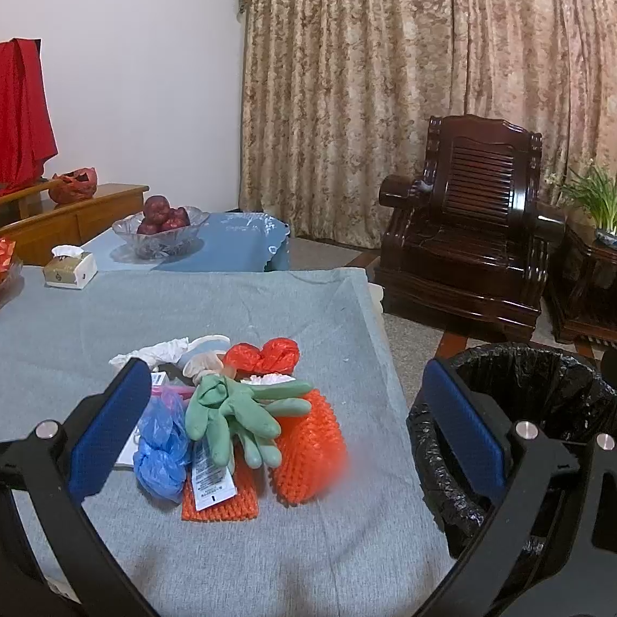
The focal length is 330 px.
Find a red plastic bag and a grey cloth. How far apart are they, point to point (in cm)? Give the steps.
Red plastic bag: at (264, 354), depth ≈ 38.9 cm
Grey cloth: at (17, 348), depth ≈ 42.4 cm
Gap in the image plane ≈ 44.9 cm
Depth gap = 42.4 - 38.9 = 3.5 cm
Distance = √(gap in the image plane² + depth gap²) = √(44.9² + 3.5²) = 45.0 cm
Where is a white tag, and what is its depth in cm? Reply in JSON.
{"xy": [210, 472], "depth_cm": 24.8}
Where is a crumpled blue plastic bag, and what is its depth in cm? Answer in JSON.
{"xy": [162, 447], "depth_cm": 24.0}
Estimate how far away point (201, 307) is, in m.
0.579
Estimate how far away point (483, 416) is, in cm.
7.2
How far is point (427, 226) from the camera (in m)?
1.637
